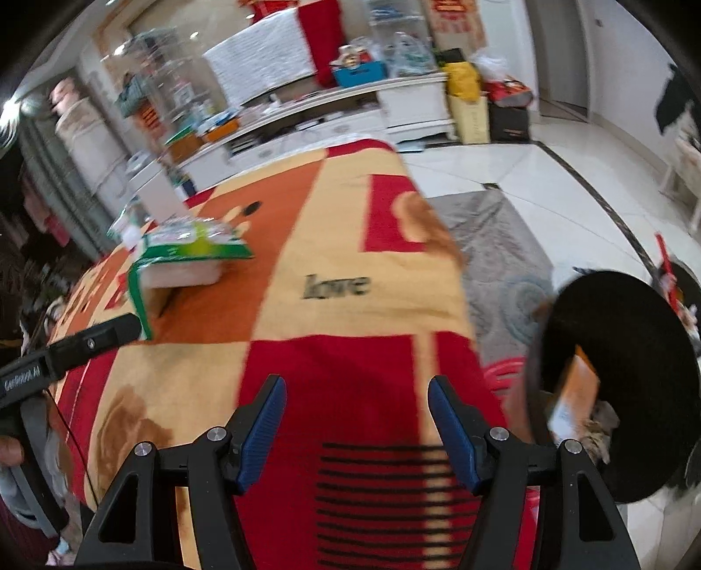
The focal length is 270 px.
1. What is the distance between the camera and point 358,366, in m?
0.168 meters
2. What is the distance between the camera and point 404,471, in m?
0.124 meters
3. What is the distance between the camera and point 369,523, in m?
0.110 meters
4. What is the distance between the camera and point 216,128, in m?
1.334 meters
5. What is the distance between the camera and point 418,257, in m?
0.211 meters
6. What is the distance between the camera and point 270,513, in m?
0.122 meters
